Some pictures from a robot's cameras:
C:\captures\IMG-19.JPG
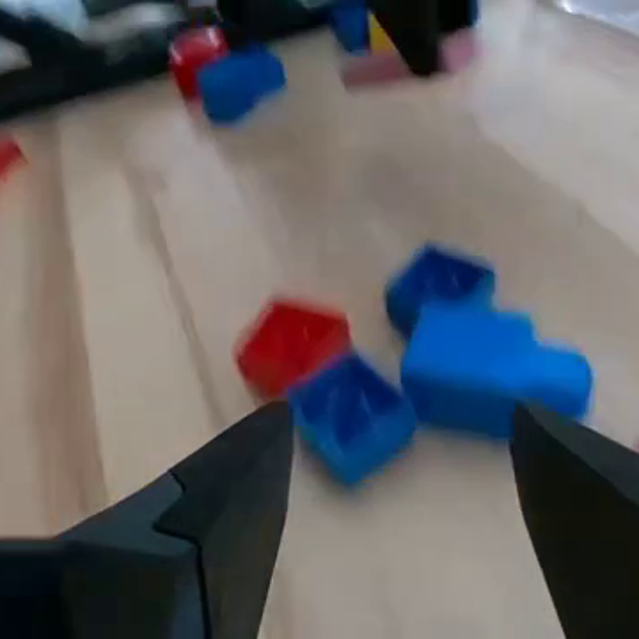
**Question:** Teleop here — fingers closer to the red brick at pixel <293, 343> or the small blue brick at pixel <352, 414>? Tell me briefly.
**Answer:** That's the small blue brick.

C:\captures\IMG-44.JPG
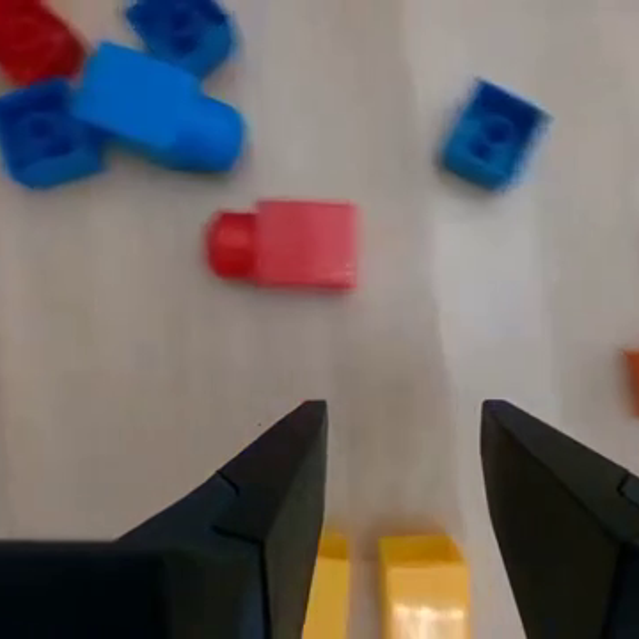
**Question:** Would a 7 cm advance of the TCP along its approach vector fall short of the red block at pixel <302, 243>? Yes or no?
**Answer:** Yes.

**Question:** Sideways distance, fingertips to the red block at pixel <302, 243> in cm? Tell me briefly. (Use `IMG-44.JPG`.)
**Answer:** Estimate: 2.8 cm left.

